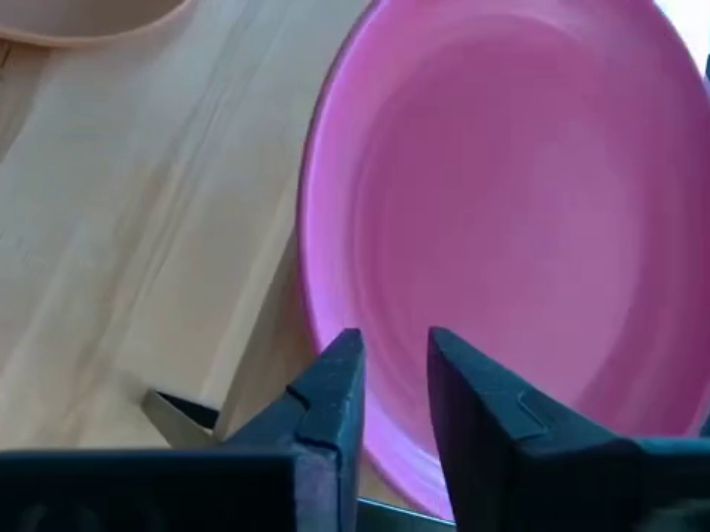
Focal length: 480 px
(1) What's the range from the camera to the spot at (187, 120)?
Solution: 27.8 cm
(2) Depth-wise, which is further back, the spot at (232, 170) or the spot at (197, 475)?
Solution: the spot at (232, 170)
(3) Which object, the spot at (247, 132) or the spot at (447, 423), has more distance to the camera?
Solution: the spot at (247, 132)
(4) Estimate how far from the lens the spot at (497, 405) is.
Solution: 7.0 cm
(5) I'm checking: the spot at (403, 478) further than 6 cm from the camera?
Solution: yes
